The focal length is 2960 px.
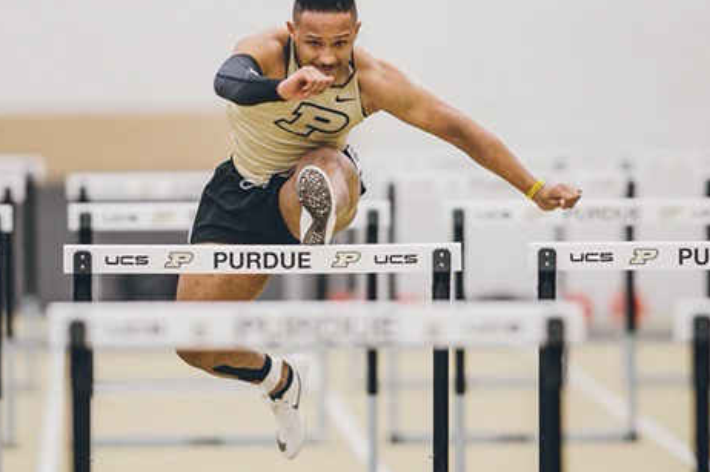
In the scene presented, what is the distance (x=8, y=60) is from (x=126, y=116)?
1142mm

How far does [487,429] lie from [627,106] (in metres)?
9.87

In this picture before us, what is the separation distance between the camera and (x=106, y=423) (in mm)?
18074

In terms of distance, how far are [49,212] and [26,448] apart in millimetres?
10471

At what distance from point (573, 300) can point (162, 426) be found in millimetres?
8081

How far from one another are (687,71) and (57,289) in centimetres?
605

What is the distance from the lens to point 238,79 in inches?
377

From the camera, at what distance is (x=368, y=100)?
34.4 feet

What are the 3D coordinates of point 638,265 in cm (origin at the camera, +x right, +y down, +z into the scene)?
(92, 10, 967)

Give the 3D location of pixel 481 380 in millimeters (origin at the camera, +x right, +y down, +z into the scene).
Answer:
(860, 980, 20120)

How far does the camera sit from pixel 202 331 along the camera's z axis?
302 inches

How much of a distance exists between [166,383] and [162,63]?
7.25 meters

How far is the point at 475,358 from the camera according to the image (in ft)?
76.8

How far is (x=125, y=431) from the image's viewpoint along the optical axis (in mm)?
17561

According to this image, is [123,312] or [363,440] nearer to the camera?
[123,312]

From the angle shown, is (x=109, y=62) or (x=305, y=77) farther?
(x=109, y=62)

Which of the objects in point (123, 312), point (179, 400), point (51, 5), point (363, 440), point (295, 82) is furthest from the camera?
point (51, 5)

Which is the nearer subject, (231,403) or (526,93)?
(231,403)

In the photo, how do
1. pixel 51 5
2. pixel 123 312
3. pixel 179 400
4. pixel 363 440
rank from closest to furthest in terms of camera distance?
pixel 123 312 < pixel 363 440 < pixel 179 400 < pixel 51 5

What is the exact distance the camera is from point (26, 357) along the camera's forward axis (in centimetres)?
2179

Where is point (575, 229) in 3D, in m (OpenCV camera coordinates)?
(1.99, -0.06, 26.75)

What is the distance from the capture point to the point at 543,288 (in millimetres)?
9781

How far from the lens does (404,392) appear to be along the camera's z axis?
20.3 metres
